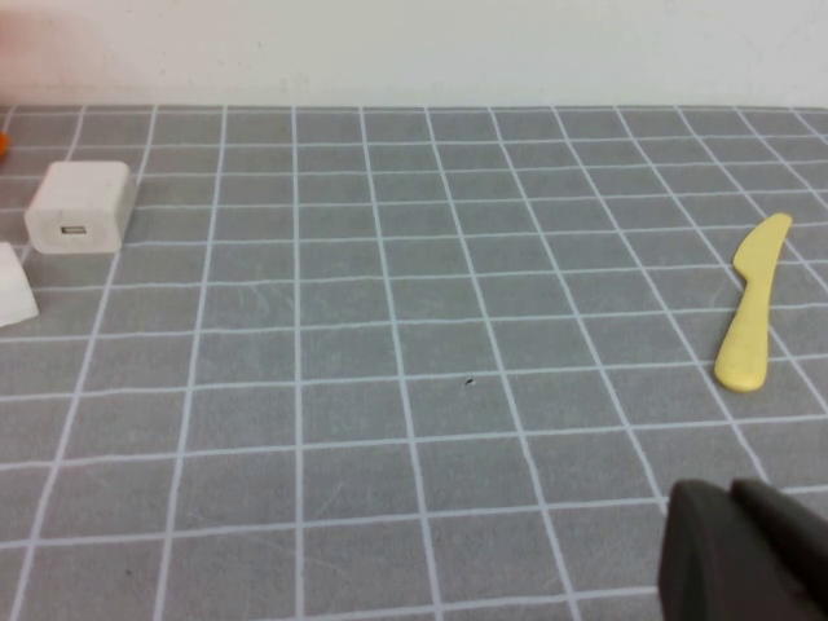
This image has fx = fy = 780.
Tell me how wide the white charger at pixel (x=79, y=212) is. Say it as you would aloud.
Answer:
Six centimetres
